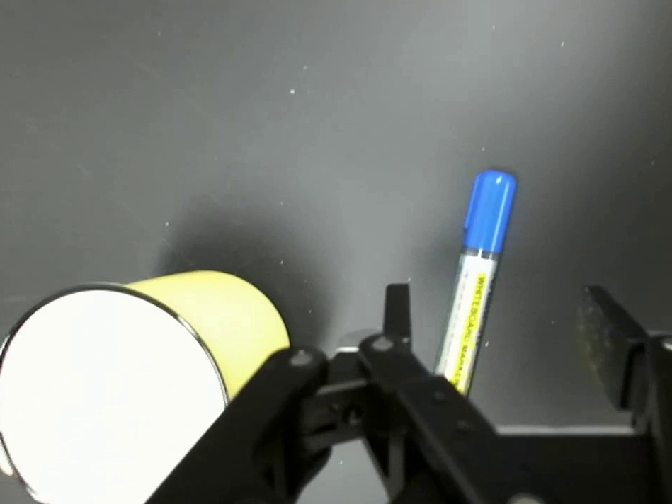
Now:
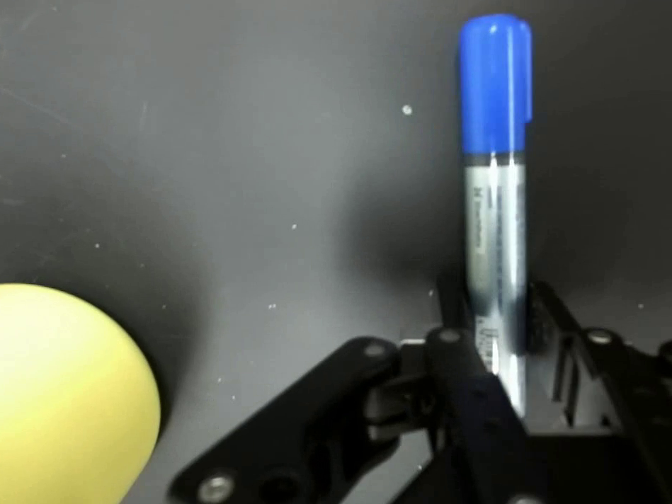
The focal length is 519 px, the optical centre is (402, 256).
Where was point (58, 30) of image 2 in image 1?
[304, 133]
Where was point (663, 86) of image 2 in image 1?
[660, 243]
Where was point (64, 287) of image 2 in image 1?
[252, 282]
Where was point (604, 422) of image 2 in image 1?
on the gripper
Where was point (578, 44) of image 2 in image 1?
[610, 207]
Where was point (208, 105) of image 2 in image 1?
[377, 193]
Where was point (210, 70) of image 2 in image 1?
[384, 174]
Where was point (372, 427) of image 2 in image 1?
on the gripper
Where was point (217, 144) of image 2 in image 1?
[375, 217]
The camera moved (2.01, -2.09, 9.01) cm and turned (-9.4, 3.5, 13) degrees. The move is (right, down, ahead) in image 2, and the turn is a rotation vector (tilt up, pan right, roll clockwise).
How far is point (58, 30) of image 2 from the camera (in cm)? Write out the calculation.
Match in image 1: (304, 133)
Lens distortion: small
With the camera's turn undone = (304, 133) rotated by (9.4, -3.5, -13) degrees = (228, 68)
Parallax in x = 228 - 58 = 170 px
Pixels from centre = 228 - 402 = -174 px
Depth = (focal length * move right - pixels from centre * move ahead) / parallax = (519 * 2.01 - (-174) * 9.01) / 170 = (1043.19 - (-1567.74)) / 170 = 2610.93 / 170 = 15.4 cm
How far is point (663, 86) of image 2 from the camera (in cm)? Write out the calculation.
Match in image 1: (660, 243)
Lens distortion: small
With the camera's turn undone = (660, 243) rotated by (9.4, -3.5, -13) degrees = (609, 104)
Parallax in x = 609 - 663 = -54 px
Pixels from centre = 609 - 402 = 207 px
Depth = (focal length * move right - pixels from centre * move ahead) / parallax = (519 * 2.01 - 207 * 9.01) / (-54) = (1043.19 - 1865.07) / (-54) = -821.88 / (-54) = 15.2 cm
